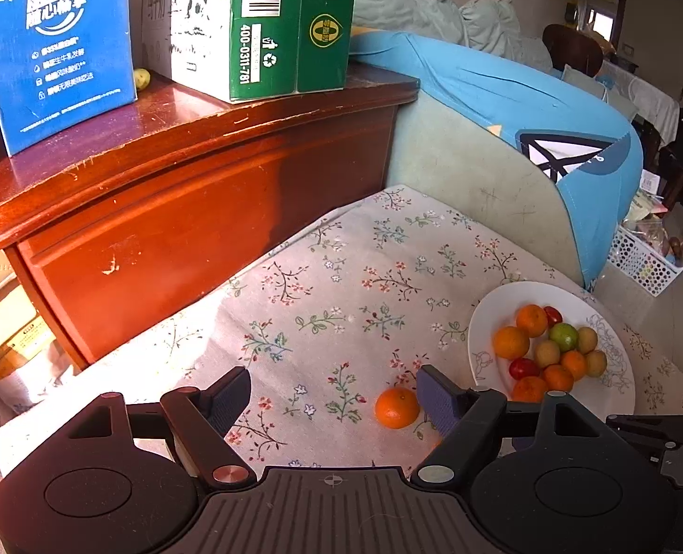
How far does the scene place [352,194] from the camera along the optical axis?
1.478 ft

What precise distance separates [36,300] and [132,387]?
0.108m

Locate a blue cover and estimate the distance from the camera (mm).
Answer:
[544, 118], 314 mm

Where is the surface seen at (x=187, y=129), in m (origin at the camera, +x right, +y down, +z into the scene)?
(-0.106, -0.103, 0.211)

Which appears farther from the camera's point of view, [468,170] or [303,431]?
[468,170]

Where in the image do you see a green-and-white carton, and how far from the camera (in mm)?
(263, 25), 203 mm

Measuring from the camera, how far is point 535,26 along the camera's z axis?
1343mm

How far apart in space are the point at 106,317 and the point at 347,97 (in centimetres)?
30.1

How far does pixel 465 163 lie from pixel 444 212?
0.070 metres

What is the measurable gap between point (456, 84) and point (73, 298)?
0.456 metres

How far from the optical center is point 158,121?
21.1 centimetres

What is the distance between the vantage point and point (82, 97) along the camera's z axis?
209 millimetres

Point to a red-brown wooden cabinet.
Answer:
(184,208)

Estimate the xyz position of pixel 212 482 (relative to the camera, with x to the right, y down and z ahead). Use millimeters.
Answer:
(-24, 39, 55)

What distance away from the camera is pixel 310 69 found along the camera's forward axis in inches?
9.96

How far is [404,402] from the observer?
23.9cm

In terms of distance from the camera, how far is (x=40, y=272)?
183 mm

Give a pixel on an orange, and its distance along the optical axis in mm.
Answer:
(396,407), 237 mm

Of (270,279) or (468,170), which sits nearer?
(270,279)

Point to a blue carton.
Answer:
[57, 48]

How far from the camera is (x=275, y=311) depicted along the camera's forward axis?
0.317 m

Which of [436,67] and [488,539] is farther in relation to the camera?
[436,67]
